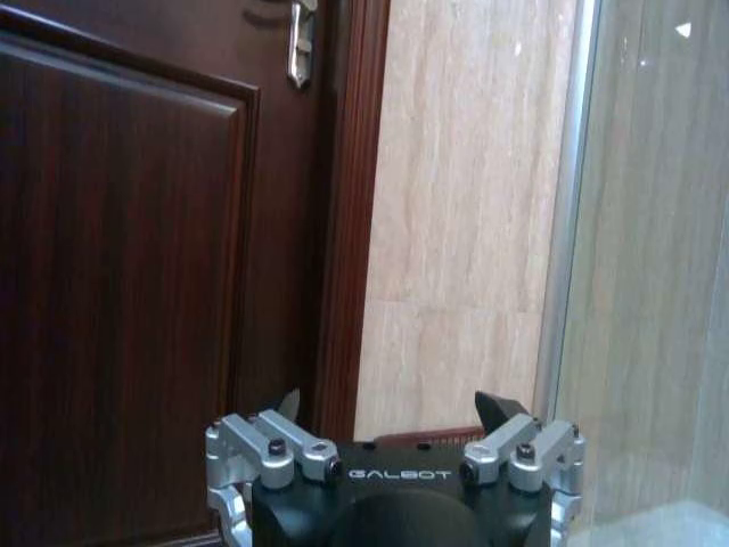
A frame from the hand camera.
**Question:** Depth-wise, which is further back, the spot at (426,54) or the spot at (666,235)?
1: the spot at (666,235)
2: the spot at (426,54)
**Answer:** 1

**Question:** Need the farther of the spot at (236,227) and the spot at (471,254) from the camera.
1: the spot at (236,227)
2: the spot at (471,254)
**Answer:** 2

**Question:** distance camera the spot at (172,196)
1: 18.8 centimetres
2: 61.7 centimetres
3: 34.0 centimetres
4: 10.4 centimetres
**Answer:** 2

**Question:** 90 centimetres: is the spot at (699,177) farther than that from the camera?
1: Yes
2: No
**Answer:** 1

